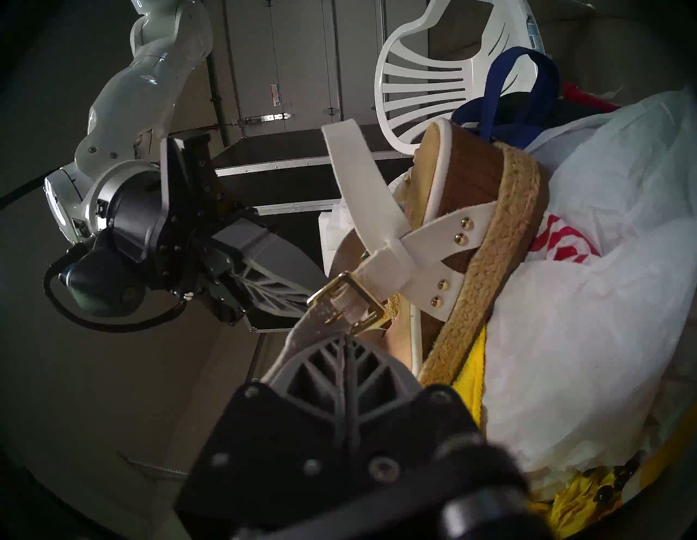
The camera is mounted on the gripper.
Prompt: Answer this for the image: the spot at pixel 237,235 closer to the camera than the spot at pixel 176,479?
Response: Yep.

Prompt: Which is nearer in depth, the spot at pixel 501,382 or the spot at pixel 309,156?
Response: The spot at pixel 501,382.

Prompt: Which is the more distant of the spot at pixel 555,185 and the spot at pixel 256,291?
Response: The spot at pixel 256,291.

Prompt: Estimate how far from the lens the spot at pixel 161,157 is. Answer in cm. Round it. Say it as you would aloud.
Response: Twelve centimetres.

